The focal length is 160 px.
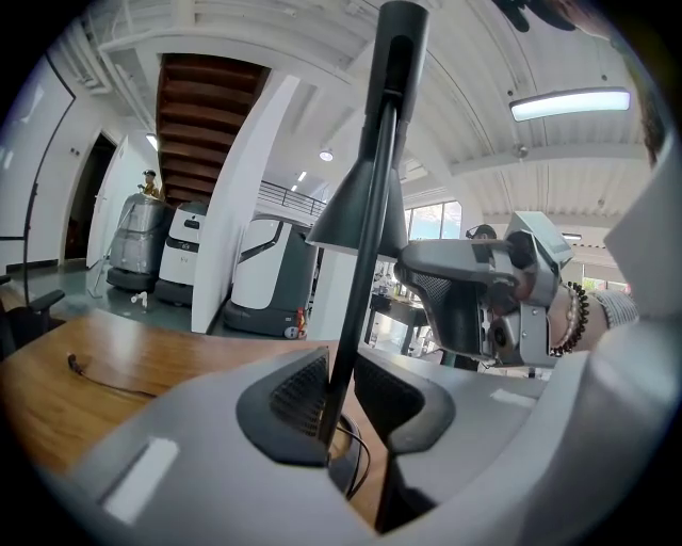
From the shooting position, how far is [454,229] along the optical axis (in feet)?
16.561

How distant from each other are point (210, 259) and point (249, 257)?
362 millimetres

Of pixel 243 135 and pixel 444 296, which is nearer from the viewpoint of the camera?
pixel 444 296

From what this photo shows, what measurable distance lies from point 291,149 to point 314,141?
102.1 cm

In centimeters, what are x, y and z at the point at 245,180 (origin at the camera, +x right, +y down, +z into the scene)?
(-93.2, -88.5, 132.0)

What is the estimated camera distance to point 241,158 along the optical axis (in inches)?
33.16

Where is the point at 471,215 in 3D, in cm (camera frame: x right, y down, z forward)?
(262.9, -110.7, 261.7)

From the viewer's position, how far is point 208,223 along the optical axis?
2.675ft

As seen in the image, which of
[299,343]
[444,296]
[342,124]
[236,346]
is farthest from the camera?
[342,124]

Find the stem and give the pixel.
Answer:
[364,257]

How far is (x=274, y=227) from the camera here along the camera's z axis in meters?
1.253

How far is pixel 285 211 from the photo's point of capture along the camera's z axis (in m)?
6.017

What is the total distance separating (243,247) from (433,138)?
2.484m

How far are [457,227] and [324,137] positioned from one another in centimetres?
594.2

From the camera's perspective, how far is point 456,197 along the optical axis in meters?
2.198

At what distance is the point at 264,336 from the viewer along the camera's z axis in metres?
1.267

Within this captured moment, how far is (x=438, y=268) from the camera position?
0.127 metres

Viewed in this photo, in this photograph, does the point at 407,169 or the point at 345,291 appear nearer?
the point at 345,291
